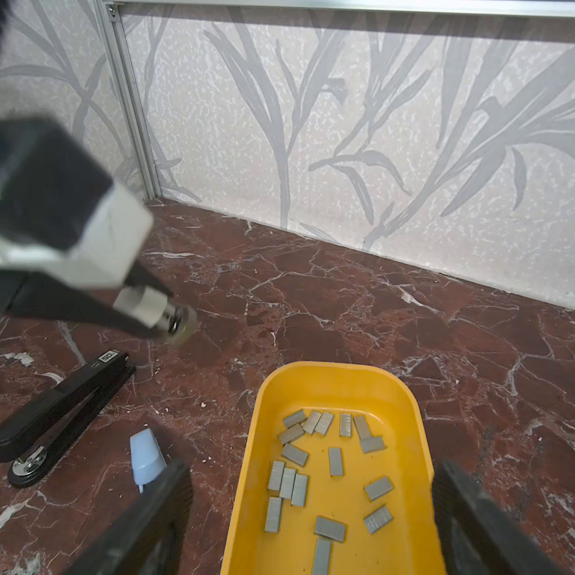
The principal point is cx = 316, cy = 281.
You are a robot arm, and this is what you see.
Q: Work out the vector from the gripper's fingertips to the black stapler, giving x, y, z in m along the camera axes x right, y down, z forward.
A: [-0.266, 0.083, 0.226]
